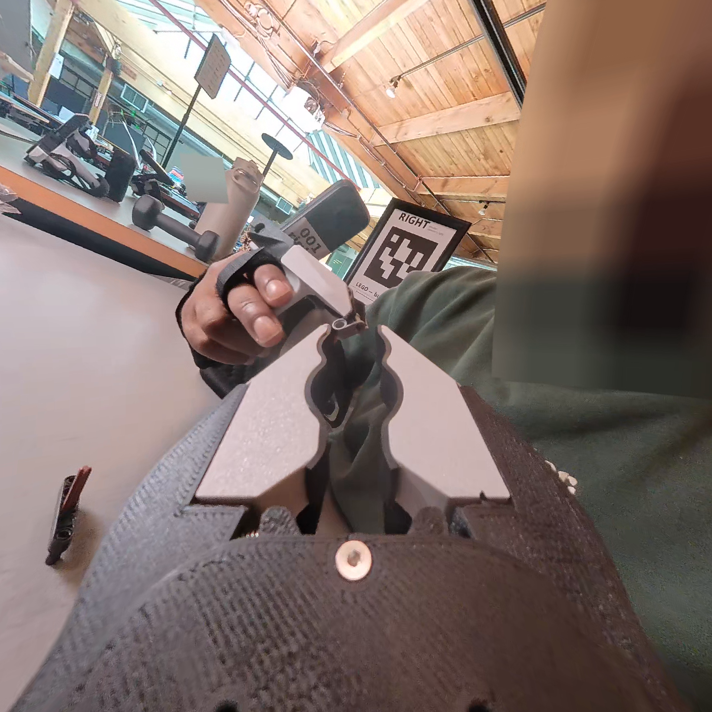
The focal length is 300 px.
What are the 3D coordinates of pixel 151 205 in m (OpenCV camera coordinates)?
(-0.397, -0.292, 0.581)

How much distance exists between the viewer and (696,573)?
6.22 inches

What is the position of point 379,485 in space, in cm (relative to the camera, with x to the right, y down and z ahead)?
(2.1, 11.2, 25.8)

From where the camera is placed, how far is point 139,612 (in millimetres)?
44

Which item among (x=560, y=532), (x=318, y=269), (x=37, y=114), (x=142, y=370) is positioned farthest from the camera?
(x=37, y=114)

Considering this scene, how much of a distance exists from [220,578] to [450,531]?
1.78 inches

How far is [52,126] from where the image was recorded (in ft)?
13.244

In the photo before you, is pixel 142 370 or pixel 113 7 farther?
pixel 113 7

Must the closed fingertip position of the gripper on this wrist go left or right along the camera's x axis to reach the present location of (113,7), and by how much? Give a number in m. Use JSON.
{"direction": "left", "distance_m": 3.390}

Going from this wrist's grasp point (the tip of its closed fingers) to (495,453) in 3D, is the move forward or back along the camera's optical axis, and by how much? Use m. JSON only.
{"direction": "back", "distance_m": 0.079}

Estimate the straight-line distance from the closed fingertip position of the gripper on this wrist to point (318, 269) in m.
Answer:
0.041

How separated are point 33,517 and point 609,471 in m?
0.330

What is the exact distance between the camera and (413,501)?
0.229 feet

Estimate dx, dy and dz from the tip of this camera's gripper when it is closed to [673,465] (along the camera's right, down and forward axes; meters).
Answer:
(0.193, 0.081, 0.030)

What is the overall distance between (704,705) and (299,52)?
5.799 meters

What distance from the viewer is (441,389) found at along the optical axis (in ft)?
0.308

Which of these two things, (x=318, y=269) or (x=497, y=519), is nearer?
(x=497, y=519)

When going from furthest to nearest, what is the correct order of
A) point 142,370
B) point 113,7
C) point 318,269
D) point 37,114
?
point 113,7 > point 37,114 > point 142,370 > point 318,269

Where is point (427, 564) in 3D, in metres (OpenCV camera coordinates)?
(0.012, 0.035, 0.050)

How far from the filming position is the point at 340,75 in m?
4.061

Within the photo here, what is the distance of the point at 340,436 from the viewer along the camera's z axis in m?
0.322

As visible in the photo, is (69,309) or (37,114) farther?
(37,114)

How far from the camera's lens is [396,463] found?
2.79 inches

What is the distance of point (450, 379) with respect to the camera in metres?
0.098

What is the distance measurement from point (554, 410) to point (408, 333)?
0.584 feet

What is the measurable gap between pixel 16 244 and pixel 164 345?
0.248m

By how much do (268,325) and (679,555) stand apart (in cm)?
26.0
